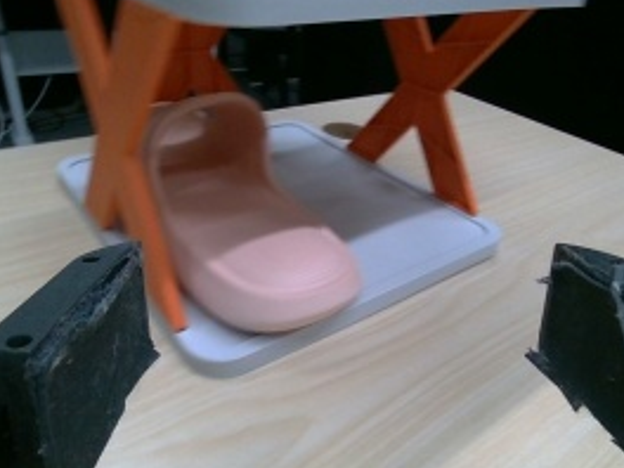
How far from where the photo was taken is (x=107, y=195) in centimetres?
29.1

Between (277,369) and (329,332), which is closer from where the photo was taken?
(277,369)

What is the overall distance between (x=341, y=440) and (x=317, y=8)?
175mm

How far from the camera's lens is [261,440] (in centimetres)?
22.0

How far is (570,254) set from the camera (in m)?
0.092

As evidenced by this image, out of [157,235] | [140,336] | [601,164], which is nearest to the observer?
[140,336]

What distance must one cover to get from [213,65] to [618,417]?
1.394ft

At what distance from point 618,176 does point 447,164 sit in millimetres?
242

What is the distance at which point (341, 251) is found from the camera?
28.3cm

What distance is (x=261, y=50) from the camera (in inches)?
85.76

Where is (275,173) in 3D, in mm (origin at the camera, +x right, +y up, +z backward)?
(-30, 49, -425)

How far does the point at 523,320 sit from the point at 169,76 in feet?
1.062

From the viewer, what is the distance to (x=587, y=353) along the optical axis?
0.086 m

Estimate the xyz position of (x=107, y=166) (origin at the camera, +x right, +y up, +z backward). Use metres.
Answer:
(-0.110, 0.036, -0.275)

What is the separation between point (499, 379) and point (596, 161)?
381 millimetres

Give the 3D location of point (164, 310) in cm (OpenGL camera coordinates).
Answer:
(-7.5, -3.9, -25.6)

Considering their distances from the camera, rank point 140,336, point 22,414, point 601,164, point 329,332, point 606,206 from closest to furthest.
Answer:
1. point 22,414
2. point 140,336
3. point 329,332
4. point 606,206
5. point 601,164

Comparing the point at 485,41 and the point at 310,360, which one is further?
the point at 485,41

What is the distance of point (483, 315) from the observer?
1.011 feet

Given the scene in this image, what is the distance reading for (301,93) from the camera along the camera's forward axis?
1.649 meters

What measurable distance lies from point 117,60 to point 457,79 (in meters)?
0.238

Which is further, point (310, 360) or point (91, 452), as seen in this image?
point (310, 360)

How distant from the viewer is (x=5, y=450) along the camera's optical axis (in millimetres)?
64
